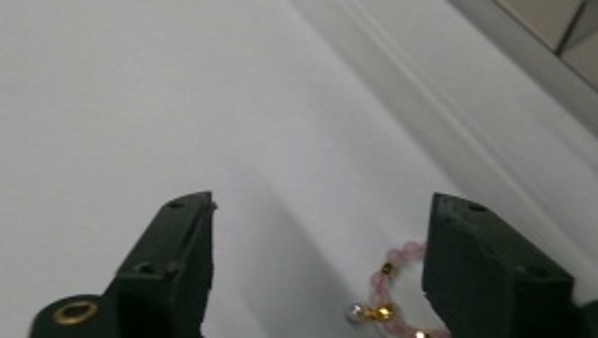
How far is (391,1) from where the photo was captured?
155mm

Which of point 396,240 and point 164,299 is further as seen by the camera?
point 396,240

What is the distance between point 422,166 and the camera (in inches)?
5.17

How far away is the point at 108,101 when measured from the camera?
15.5 cm

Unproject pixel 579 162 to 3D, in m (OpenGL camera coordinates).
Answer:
(0.072, 0.002, -0.126)

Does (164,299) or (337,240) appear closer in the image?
(164,299)

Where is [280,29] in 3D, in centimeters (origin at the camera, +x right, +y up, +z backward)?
(-0.6, 4.5, -15.7)

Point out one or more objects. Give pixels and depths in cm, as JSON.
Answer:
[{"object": "white table", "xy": [31, 94], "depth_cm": 16.1}]

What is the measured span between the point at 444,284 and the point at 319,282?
0.042 m

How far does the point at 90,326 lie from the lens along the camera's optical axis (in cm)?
6.1

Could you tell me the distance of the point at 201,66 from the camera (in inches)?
6.11

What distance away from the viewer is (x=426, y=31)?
0.148 m

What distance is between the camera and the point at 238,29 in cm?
15.9

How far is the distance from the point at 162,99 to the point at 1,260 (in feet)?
0.231

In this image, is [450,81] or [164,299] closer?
[164,299]

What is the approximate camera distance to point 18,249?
0.454 ft

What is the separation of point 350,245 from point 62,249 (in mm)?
85

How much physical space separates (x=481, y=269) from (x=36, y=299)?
121 mm
